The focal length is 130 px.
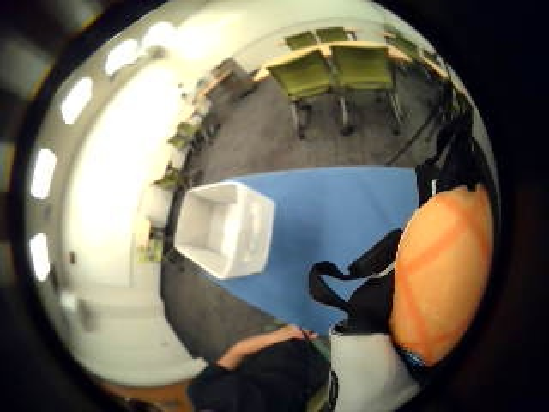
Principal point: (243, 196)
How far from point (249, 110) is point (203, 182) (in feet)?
4.821

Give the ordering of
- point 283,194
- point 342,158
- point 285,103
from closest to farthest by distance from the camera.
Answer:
point 283,194 → point 342,158 → point 285,103

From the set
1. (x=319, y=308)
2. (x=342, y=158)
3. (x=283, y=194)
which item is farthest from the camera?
(x=342, y=158)

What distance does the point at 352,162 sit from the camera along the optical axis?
870 millimetres

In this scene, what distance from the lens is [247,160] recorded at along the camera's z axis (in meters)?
1.633

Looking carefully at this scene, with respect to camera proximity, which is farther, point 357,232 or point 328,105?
point 328,105

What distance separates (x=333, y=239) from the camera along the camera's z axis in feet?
0.931

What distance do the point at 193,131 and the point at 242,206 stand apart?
99.31 inches

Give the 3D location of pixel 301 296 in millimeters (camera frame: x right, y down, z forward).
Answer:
(152, 265, 284)

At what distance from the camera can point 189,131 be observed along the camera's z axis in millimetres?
2246

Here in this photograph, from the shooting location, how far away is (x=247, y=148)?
1.712 m

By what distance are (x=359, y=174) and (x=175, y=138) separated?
2.885 metres

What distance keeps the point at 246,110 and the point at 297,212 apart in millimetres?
2351

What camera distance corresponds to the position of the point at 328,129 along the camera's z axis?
42.57 inches

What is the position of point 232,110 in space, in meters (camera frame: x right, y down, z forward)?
(-0.237, -1.778, 2.425)

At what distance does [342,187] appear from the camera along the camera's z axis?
30.3 centimetres

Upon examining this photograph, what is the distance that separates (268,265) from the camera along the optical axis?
37.3cm

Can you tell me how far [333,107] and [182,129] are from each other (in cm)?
240.3

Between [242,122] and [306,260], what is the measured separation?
87.31 inches

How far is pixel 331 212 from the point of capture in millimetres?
307

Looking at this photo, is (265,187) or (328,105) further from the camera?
(328,105)

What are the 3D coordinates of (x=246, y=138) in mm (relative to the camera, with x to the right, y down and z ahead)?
(31, -847, 1810)

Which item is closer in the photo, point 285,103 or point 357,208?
point 357,208
